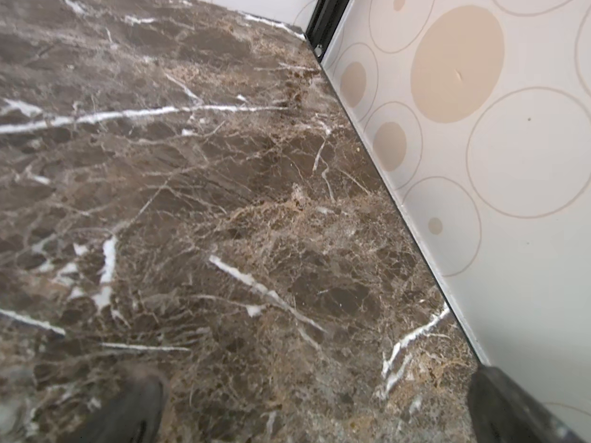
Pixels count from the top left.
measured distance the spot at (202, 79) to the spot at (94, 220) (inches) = 6.2
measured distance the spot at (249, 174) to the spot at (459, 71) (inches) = 9.1
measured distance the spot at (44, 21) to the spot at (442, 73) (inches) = 14.0
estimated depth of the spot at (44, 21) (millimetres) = 258
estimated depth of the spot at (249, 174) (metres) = 0.254
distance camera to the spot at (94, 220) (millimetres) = 193
